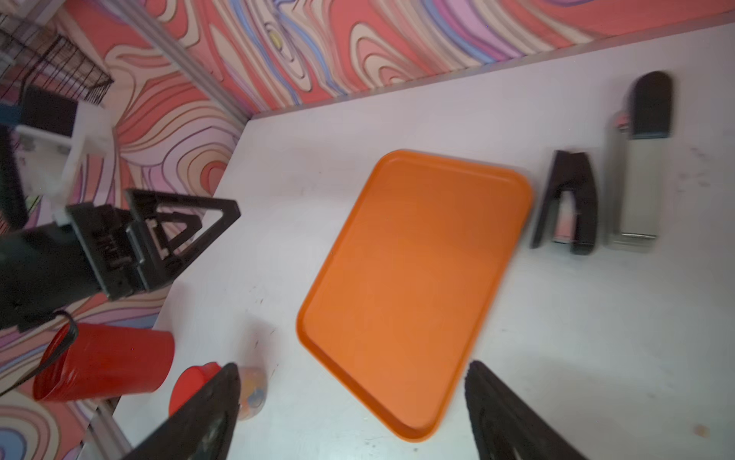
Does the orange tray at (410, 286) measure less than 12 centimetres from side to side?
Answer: nope
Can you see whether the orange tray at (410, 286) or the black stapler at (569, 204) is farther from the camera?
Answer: orange tray
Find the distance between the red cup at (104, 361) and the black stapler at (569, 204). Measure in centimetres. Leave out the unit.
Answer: 69.3
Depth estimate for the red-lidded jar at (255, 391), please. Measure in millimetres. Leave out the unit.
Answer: 367
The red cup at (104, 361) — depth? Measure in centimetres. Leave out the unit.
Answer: 42.4
